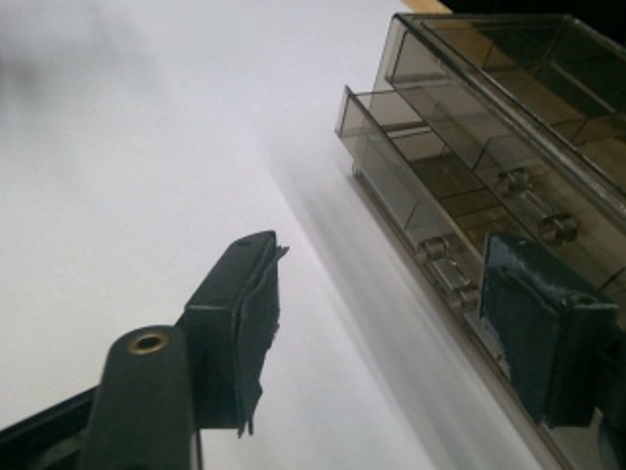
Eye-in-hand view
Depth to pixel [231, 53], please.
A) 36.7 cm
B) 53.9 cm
A
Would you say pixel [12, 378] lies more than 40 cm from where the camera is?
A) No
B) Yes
A
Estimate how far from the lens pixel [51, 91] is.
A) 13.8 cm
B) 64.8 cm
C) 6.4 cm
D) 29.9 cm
D
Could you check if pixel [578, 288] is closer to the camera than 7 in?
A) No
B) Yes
B
